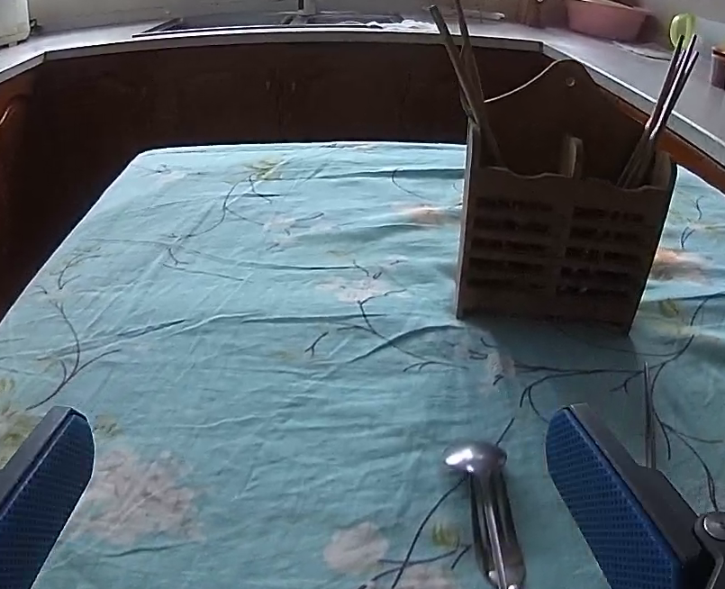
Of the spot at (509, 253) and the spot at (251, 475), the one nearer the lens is the spot at (251, 475).
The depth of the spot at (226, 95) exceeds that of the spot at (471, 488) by 112.8 cm.
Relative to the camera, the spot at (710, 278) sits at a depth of 46.2 cm.
